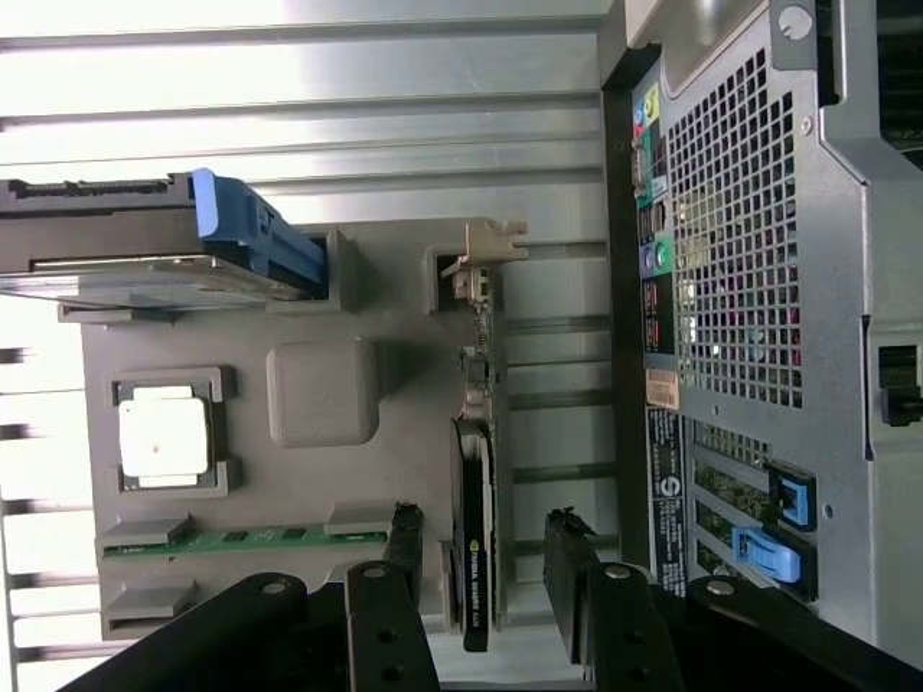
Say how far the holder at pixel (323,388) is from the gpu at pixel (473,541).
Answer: Best guess: 10.3 centimetres.
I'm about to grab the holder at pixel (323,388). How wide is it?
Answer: Just about 3.0 centimetres.
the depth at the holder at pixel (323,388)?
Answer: About 15.5 centimetres from the camera.
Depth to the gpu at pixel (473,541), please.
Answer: Depth: 22.3 centimetres.
